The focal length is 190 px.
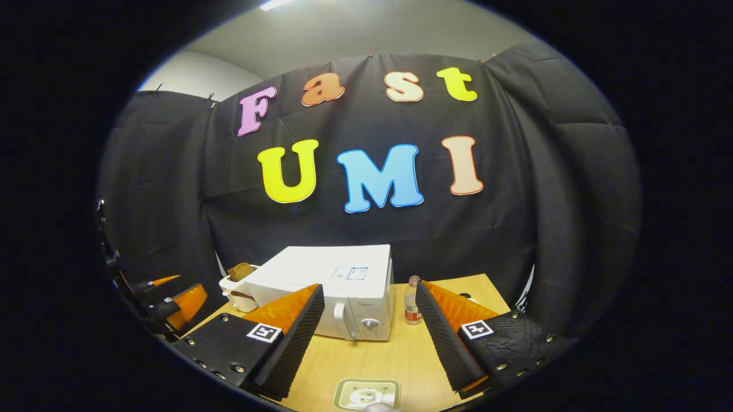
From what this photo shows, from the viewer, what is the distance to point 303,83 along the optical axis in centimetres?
71.4

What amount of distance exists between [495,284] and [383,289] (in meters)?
0.825

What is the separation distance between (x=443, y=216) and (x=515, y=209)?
407 millimetres

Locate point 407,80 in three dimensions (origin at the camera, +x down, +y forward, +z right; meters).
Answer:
(-0.727, 0.675, 0.196)

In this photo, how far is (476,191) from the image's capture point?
72.3 centimetres

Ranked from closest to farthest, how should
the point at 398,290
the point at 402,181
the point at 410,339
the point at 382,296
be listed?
1. the point at 382,296
2. the point at 410,339
3. the point at 398,290
4. the point at 402,181

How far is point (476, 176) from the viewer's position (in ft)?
2.338

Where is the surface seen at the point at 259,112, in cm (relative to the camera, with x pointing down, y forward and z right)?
(-61.6, 74.8, -60.4)

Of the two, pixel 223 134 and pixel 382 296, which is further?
pixel 223 134

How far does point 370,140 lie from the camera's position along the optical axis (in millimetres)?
743

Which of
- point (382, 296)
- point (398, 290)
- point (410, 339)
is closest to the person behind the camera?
point (382, 296)

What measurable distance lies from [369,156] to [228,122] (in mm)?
911

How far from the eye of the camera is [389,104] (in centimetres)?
70.7

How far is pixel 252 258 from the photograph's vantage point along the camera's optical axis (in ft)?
2.771

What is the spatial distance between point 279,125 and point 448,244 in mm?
1049

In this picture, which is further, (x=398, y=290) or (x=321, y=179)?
(x=321, y=179)

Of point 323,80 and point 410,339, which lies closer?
point 410,339

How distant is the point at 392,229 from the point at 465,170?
445mm

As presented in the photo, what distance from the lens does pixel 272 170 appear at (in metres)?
0.792

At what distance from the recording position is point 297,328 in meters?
0.076

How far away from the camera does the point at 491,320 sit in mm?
63

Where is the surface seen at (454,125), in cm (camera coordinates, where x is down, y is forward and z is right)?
(-44.2, 68.9, 39.6)

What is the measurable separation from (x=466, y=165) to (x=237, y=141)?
118.6 cm
